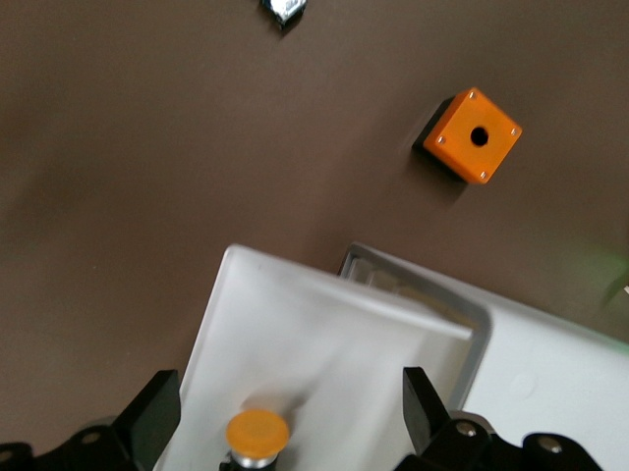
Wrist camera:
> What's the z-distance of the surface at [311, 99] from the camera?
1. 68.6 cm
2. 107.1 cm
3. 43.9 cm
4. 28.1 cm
3.
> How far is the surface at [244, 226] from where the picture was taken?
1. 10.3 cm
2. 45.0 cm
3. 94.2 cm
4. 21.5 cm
2.
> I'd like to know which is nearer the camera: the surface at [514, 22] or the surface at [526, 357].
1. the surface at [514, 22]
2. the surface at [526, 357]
2.
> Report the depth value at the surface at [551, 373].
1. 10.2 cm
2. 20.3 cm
2.
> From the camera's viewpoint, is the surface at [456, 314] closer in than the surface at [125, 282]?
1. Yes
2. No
1.
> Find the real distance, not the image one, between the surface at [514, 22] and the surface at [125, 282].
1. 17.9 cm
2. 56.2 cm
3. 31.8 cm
2.
